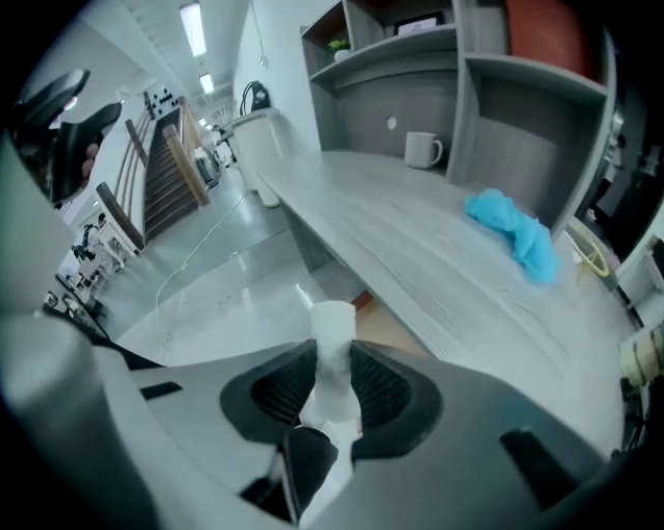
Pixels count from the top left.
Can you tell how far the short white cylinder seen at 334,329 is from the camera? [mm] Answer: approximately 109mm
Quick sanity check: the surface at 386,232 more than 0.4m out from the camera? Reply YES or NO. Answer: NO
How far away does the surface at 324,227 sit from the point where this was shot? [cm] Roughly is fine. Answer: approximately 23cm
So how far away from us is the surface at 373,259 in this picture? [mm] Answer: approximately 178mm
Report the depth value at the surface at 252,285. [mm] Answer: approximately 1156mm
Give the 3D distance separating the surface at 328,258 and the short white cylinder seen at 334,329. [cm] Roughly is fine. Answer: approximately 105cm
